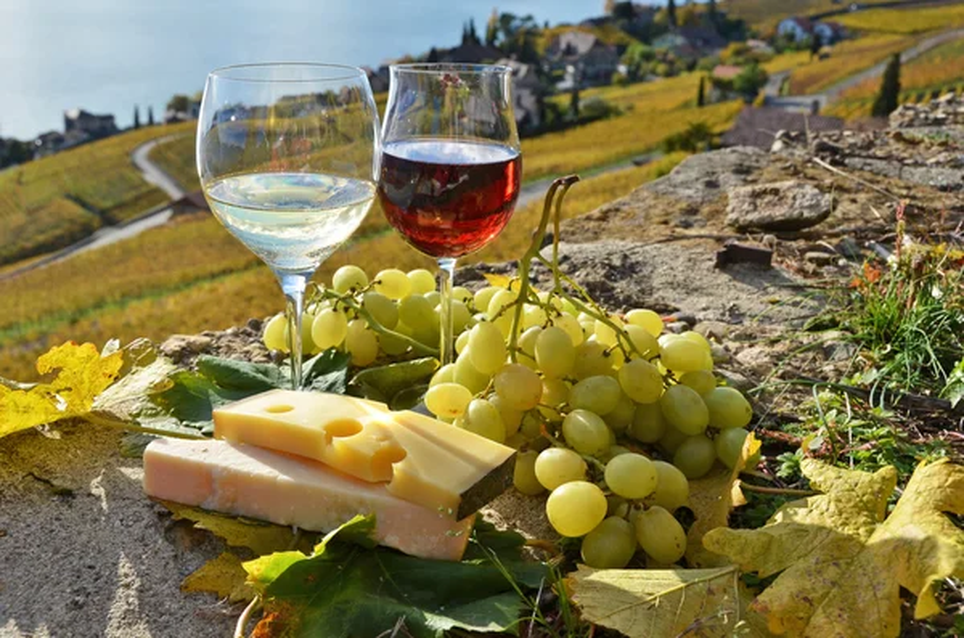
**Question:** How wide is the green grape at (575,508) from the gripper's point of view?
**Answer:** 25 millimeters

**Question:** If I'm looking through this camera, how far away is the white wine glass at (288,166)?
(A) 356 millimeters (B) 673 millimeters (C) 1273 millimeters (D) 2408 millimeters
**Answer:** (B) 673 millimeters

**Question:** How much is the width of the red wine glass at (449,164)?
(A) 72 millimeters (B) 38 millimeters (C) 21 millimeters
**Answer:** (A) 72 millimeters

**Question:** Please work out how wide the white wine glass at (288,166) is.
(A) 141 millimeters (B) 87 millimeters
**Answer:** (B) 87 millimeters

